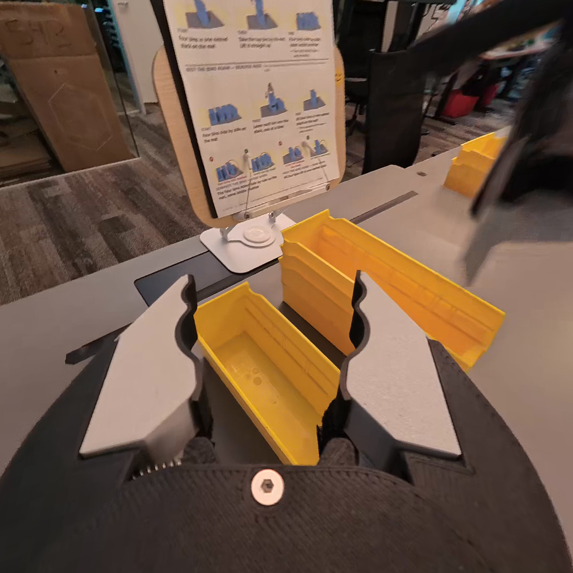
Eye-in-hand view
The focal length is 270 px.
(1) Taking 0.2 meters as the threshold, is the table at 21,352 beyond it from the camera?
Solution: Yes
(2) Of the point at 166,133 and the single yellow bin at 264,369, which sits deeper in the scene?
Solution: That would be the point at 166,133.
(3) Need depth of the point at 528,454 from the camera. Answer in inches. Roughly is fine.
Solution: Somewhere near 14 inches.
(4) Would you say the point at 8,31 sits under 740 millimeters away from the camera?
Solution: No
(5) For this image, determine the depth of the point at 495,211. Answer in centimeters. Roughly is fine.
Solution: Close to 19 centimeters.
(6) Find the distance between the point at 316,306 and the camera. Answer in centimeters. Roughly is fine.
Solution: The point at 316,306 sits about 44 centimeters away.
